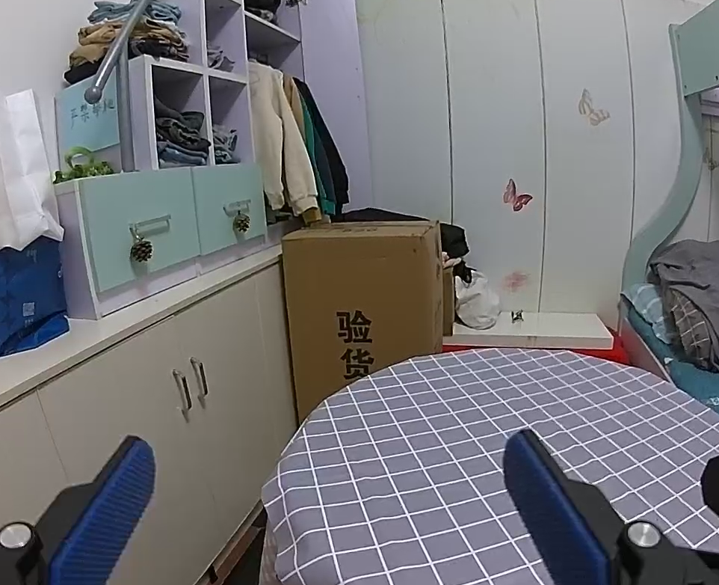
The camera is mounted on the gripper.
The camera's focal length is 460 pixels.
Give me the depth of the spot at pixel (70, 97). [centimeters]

Approximately 101.5 centimeters

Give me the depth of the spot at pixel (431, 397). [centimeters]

Approximately 62.9 centimeters

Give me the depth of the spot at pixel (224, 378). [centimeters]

Approximately 112.4 centimeters

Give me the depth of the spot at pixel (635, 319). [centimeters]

Approximately 165.1 centimeters

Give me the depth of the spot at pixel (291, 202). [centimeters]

Approximately 152.5 centimeters

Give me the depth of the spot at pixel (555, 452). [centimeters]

Approximately 47.3 centimeters

